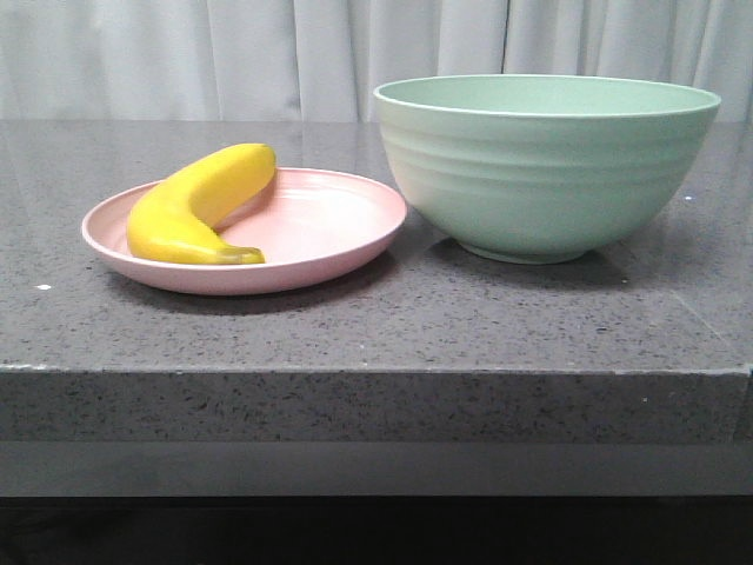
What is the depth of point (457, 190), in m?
0.30
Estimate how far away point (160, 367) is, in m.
0.25
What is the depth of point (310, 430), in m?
0.26
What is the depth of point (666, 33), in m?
0.81
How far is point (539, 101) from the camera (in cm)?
44.4
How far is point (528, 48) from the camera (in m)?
0.80
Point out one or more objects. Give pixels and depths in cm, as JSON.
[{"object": "white curtain", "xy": [60, 59], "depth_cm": 80.5}]
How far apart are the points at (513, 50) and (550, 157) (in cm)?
59.2
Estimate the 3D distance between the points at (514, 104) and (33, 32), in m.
0.70
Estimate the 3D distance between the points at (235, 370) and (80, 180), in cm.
75.4
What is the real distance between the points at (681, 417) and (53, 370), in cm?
27.8
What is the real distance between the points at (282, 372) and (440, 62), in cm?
67.4
